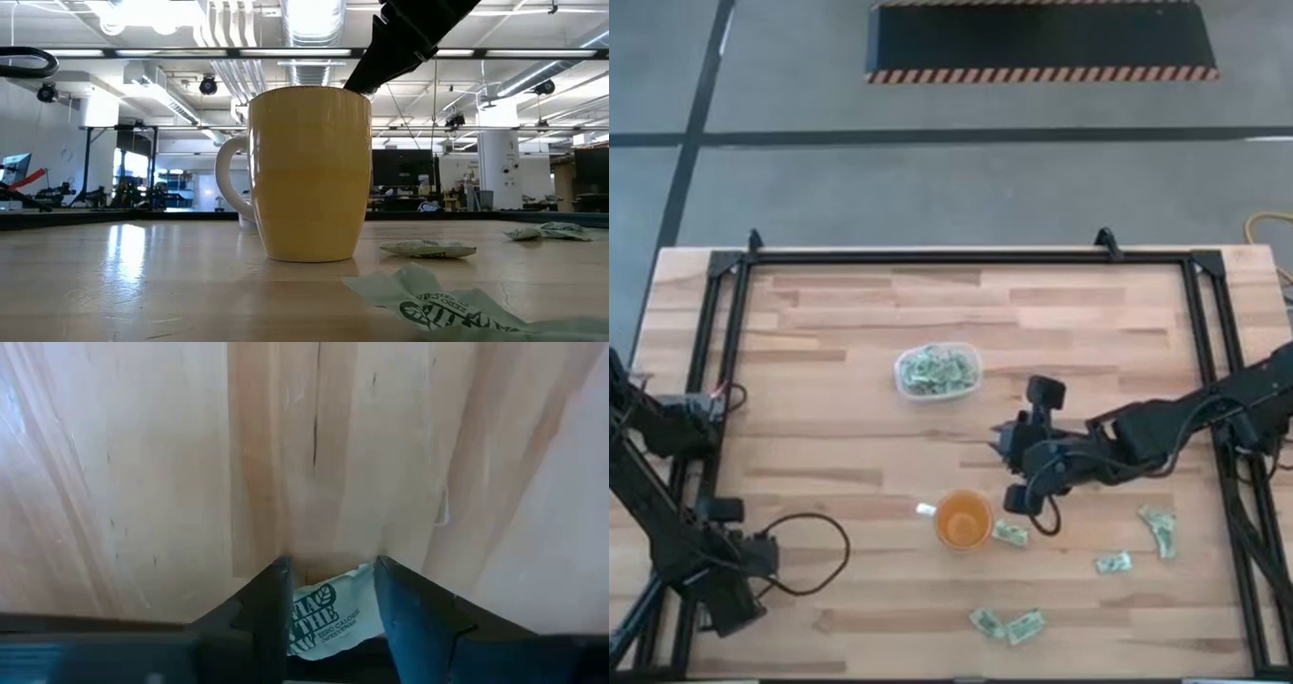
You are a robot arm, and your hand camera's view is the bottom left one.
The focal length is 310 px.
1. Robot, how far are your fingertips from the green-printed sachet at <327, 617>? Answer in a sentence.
The Euclidean distance from the gripper fingertips to the green-printed sachet at <327, 617> is 0.023 m.
